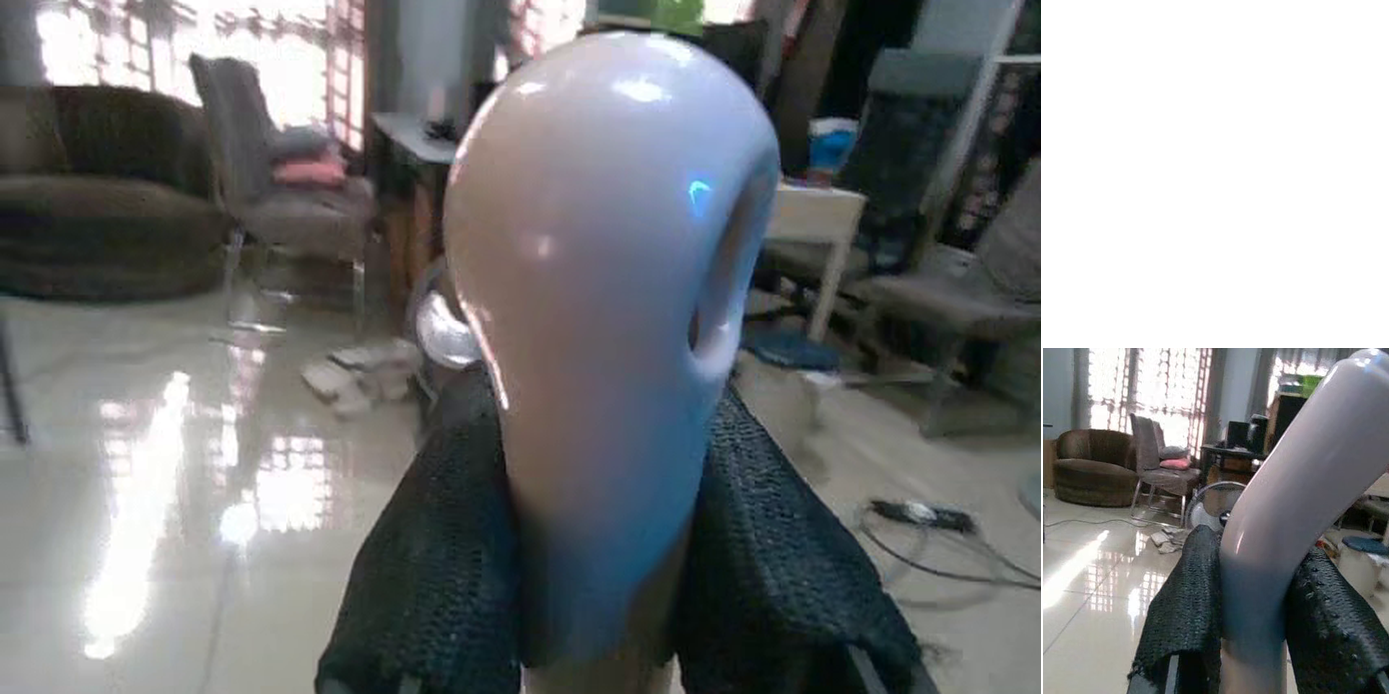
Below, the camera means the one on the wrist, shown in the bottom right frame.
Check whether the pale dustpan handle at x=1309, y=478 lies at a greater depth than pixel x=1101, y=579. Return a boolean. false
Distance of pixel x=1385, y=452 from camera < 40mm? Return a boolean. false
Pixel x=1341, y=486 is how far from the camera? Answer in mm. 66mm
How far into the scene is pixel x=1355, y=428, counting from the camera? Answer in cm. 6cm
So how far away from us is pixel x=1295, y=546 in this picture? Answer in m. 0.07m
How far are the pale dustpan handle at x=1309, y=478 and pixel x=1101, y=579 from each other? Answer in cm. 139cm
